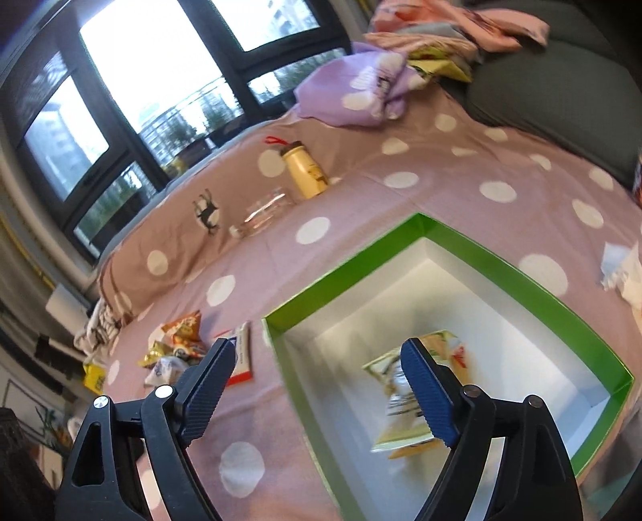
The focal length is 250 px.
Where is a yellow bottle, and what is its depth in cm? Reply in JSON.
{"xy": [308, 176], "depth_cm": 51.4}
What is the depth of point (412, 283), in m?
0.268
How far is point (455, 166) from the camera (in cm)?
39.9
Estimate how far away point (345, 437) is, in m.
0.185
